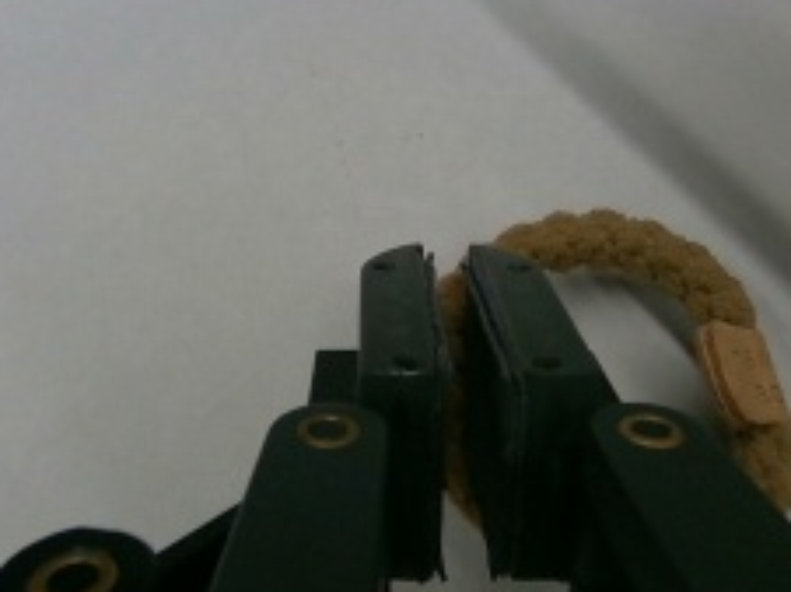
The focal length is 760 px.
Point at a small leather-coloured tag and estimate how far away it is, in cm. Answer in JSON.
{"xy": [733, 355], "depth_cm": 8.7}
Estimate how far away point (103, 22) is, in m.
0.17
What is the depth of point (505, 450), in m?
0.07
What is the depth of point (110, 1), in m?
0.18
